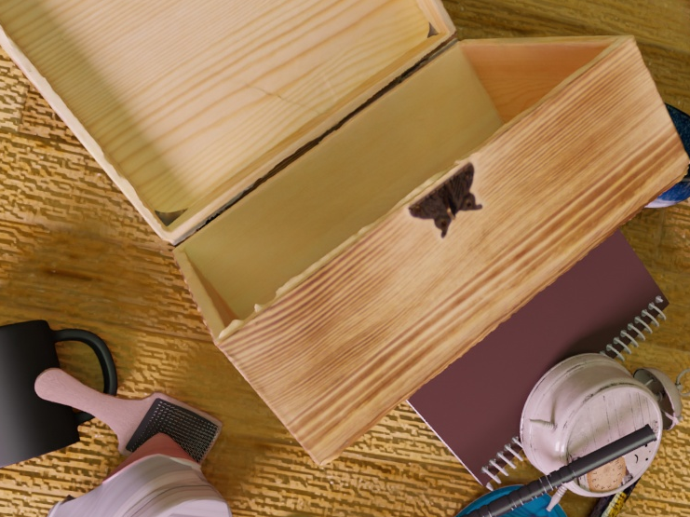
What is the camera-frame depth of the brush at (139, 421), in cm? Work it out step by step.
Edge pixels: (34, 387), (221, 432)
Real size parallel to the image plane ≈ 13.2 cm
Apparent size = √((221 - 34)² + (432 - 387)²) = 192 px
Focal length ≈ 850 px
Depth = focal length · real size / apparent size = 850 · 13.2 / 192 = 58.4 cm
